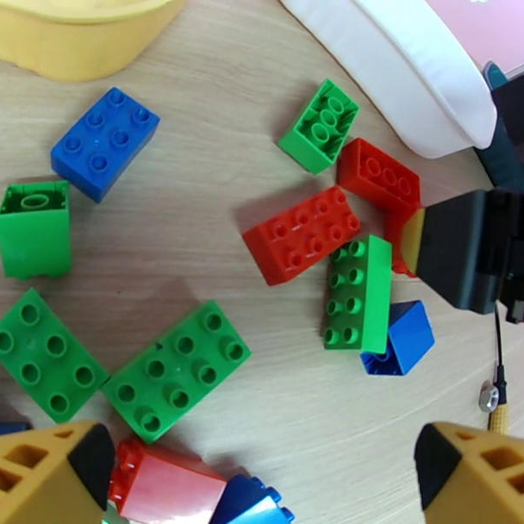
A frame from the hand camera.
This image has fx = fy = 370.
> Where along the depth axis is the blue brick at (96, 150), counting from the camera?
5.6 in
> Should the end effector go left or right so it's aligned with the yellow bin at (70, 40)?
Left
> Test item: indicate whether the blue brick at (96, 150) is located left or right of the gripper.
Left
> How far past the fingertips, in the pointing direction, is the yellow bin at (70, 40)?
3.5 in
> Say whether I should move up or down, in my camera's view, to point at the yellow bin at (70, 40).
Up
